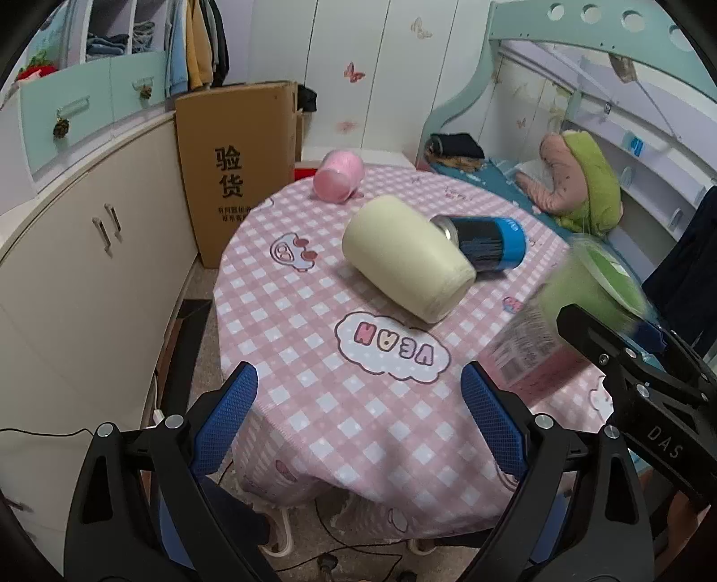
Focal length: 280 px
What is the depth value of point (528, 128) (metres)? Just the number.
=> 1.477
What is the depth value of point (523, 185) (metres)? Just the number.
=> 1.391
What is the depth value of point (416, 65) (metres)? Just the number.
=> 1.202
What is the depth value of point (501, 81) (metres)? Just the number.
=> 1.242
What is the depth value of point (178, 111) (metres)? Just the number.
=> 0.673
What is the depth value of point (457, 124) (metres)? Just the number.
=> 1.487
